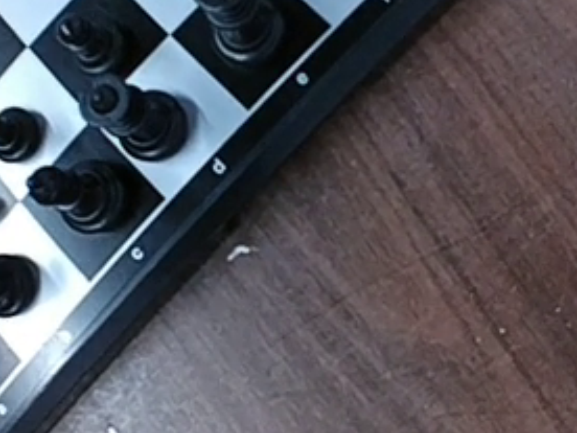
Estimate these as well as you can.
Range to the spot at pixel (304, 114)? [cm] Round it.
Measured from the camera, the spot at pixel (304, 114) is 18 cm away.
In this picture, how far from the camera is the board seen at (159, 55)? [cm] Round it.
The board seen at (159, 55) lies at roughly 19 cm from the camera.
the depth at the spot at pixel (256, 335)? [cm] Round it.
Along the camera's viewing axis, the spot at pixel (256, 335) is 20 cm out.
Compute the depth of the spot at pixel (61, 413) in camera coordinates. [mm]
Looking through the camera, the spot at pixel (61, 413) is about 201 mm away.
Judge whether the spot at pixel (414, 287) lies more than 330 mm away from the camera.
nope
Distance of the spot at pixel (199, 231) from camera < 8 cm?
nope
